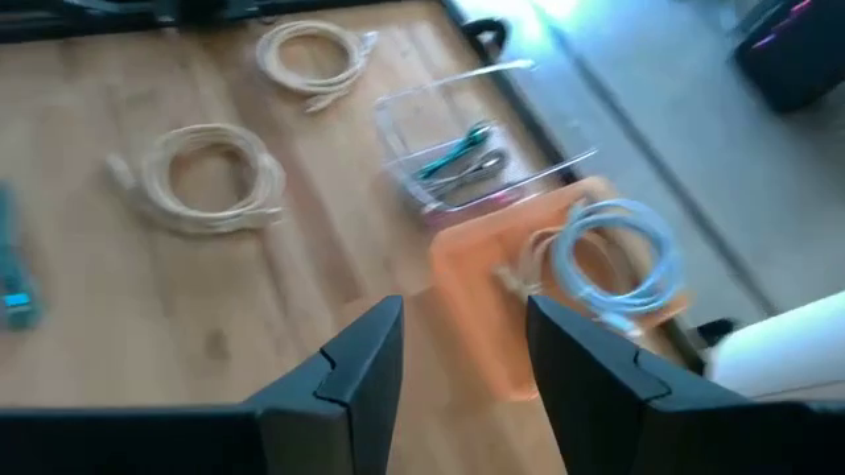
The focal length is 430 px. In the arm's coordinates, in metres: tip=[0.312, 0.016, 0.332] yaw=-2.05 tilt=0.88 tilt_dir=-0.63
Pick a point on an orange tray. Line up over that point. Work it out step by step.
Orange tray: at (502, 310)
Spot straight below the gripper: (375, 428)
Offset right in the picture ~ 0.139 m
Offset up in the picture ~ 0.131 m
Picture right, in the arm's axes = (cos(yaw), sin(yaw)) = (cos(-2.05), sin(-2.05)) = (-0.461, -0.887)
Picture up, in the arm's axes = (-sin(yaw), cos(yaw)) = (0.887, -0.461)
Move = offset right * picture right + offset up * picture up = 0.139 * (-0.461, -0.887) + 0.131 * (0.887, -0.461) = (0.052, -0.184) m
Goal = tip + move = (0.312, 0.016) + (0.052, -0.184) = (0.364, -0.168) m
Distance to move = sqrt(0.052**2 + (-0.184)**2) = 0.191 m
Lined up already (within 0.02 m)? 0.191 >= 0.02, so no
